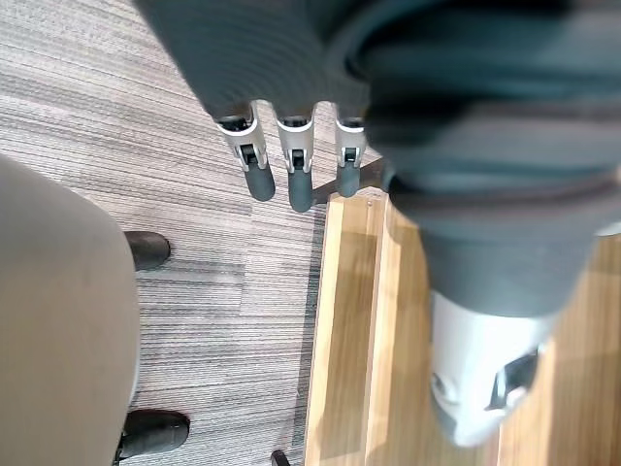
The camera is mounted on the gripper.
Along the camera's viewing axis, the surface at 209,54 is 6.6 cm out.
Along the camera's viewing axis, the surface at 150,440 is 47.3 cm out.
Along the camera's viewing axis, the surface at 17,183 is 14.5 cm out.
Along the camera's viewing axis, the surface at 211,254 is 54.2 cm out.
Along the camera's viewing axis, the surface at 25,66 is 42.9 cm out.
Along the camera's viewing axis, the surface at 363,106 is 8.2 cm out.
